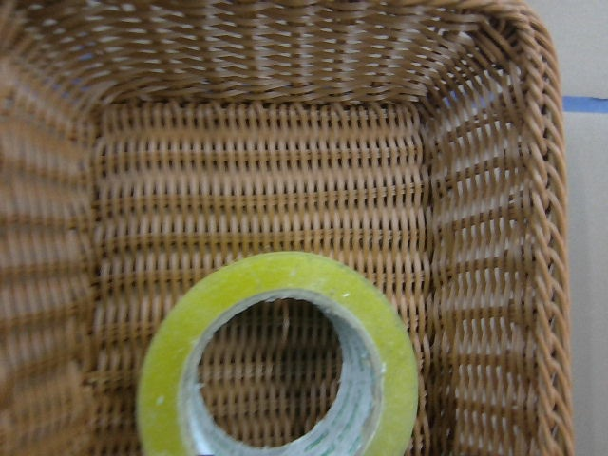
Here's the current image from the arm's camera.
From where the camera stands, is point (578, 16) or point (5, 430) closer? point (5, 430)
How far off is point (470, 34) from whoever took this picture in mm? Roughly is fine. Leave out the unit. 203
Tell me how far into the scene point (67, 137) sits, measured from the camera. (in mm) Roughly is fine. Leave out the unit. 204
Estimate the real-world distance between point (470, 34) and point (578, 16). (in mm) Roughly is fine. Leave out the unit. 128
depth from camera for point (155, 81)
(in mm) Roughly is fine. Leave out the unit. 214
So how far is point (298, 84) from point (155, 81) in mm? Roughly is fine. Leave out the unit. 70
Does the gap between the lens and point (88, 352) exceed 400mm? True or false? False.
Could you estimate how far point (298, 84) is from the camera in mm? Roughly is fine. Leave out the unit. 223
